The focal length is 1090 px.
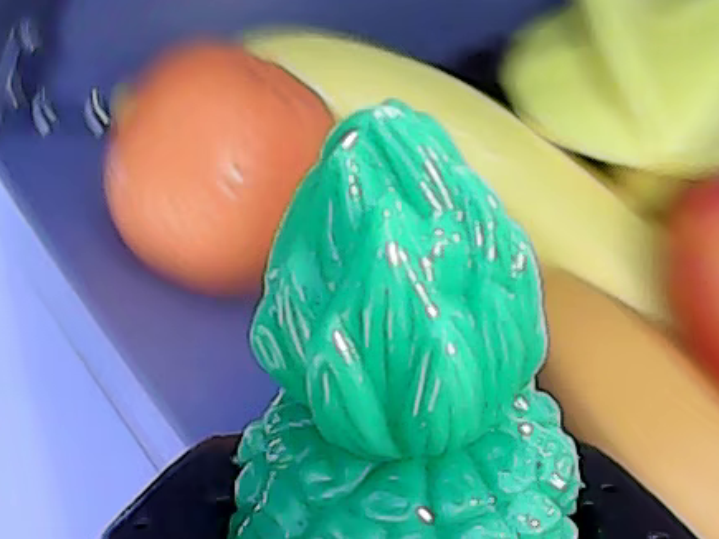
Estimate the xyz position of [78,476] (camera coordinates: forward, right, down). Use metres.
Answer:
(0.236, -0.061, 0.045)

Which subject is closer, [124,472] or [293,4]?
[124,472]

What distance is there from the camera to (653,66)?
29.2 cm

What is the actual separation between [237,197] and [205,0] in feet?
0.299

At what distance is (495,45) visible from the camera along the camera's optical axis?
1.216 ft

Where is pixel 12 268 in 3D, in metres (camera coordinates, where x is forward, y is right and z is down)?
(0.252, -0.080, 0.000)

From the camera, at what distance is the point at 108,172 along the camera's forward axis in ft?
0.764

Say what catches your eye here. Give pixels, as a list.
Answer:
- green pineapple [405, 483]

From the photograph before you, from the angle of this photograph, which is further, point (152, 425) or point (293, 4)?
point (293, 4)

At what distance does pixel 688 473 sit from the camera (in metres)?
0.211

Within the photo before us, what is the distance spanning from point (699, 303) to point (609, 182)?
0.054 metres

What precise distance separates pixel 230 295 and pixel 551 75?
11.7 cm

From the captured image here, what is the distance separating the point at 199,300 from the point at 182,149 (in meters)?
0.039

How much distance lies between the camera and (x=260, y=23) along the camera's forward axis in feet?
1.020

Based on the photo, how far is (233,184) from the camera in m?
0.226

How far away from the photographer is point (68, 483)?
0.782 ft

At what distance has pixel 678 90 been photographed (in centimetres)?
28.8
